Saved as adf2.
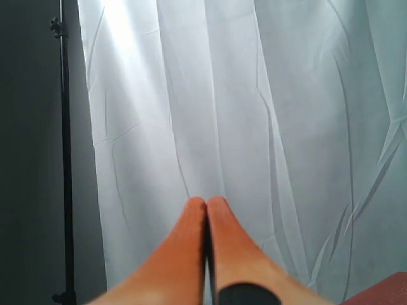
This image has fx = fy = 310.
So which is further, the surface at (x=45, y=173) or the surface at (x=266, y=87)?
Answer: The surface at (x=45, y=173) lies farther out.
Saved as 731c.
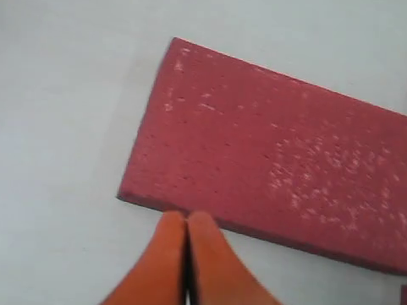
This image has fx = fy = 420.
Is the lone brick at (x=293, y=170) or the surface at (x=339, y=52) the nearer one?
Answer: It looks like the lone brick at (x=293, y=170) is nearer.
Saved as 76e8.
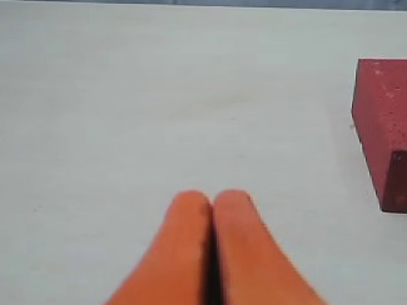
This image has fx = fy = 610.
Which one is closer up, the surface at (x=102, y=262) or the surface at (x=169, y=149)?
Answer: The surface at (x=102, y=262) sits closer.
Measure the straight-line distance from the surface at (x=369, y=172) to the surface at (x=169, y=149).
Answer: It comes to 14.4 centimetres.
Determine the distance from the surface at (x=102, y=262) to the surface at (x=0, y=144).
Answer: Estimated: 15.1 centimetres.
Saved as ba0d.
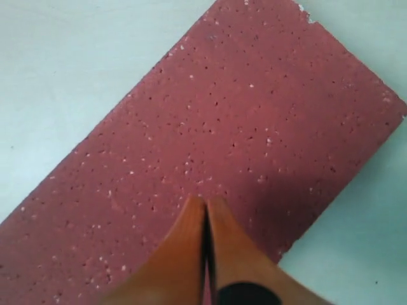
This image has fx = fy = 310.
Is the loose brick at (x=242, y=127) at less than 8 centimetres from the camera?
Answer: No.
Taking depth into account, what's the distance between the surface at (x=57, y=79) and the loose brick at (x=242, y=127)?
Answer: I get 13.9 centimetres.
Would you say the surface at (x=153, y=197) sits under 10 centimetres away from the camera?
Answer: No.
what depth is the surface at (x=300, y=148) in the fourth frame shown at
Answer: It's 17.7 centimetres away.
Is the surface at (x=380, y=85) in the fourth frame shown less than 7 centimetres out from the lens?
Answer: No.
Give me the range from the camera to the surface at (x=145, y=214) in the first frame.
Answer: 73.5 centimetres from the camera.
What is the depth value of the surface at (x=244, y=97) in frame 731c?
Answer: It's roughly 31.0 centimetres from the lens.
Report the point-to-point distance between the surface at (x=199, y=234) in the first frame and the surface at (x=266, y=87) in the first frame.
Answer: They're about 64.9 centimetres apart.
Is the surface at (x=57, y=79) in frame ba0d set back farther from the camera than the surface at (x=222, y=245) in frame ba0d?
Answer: Yes.
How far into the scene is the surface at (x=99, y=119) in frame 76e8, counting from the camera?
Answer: About 49.6 centimetres from the camera.
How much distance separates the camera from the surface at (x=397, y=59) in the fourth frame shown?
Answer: I'd say 22.8 centimetres.
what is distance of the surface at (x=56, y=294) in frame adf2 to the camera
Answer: It's about 79.5 centimetres away.
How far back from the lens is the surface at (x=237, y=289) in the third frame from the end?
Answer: It's about 7.9 centimetres away.
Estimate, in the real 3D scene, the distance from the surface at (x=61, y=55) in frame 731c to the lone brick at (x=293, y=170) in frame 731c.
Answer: Around 19.9 centimetres, point to point.
